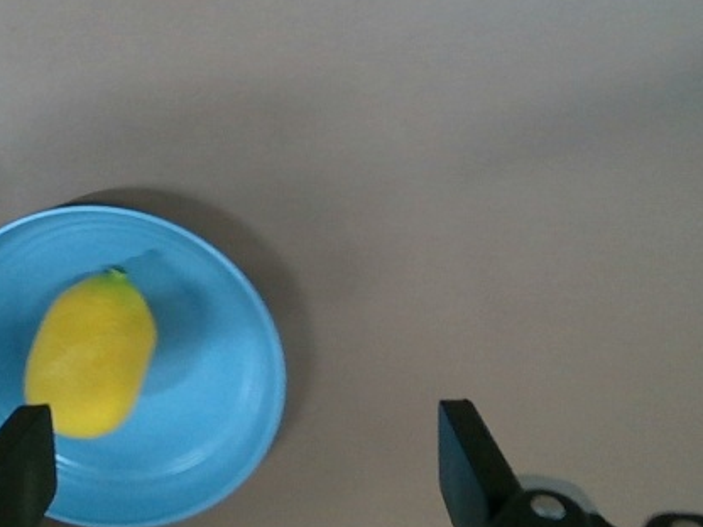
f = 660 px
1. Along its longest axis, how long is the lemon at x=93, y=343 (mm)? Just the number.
83
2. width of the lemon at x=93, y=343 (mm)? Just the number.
57
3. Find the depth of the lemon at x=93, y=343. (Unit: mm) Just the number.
312
